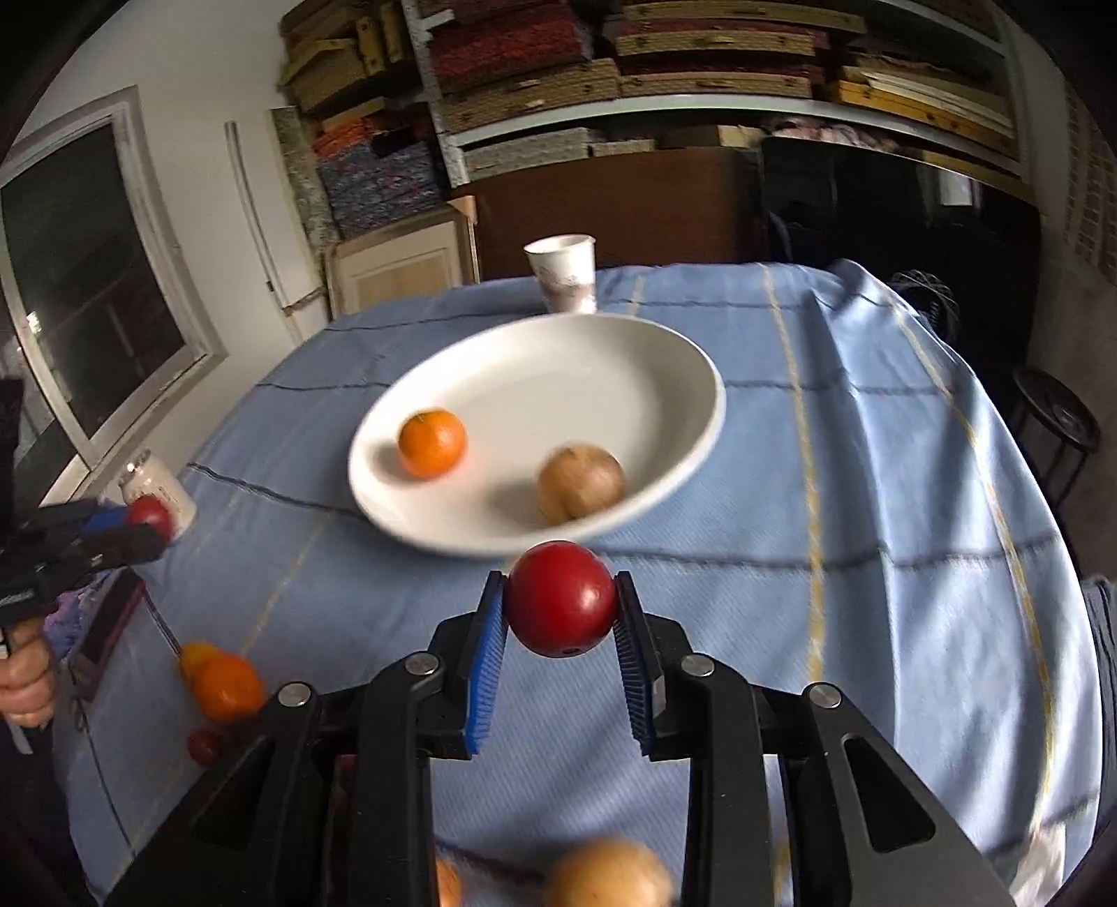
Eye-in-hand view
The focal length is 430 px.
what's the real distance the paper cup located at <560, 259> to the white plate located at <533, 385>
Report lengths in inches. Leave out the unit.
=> 6.3
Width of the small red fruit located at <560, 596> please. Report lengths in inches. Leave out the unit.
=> 1.2
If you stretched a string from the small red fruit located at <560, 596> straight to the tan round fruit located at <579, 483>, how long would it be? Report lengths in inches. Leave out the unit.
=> 4.1
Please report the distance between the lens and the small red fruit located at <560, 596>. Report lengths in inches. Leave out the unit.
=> 4.2
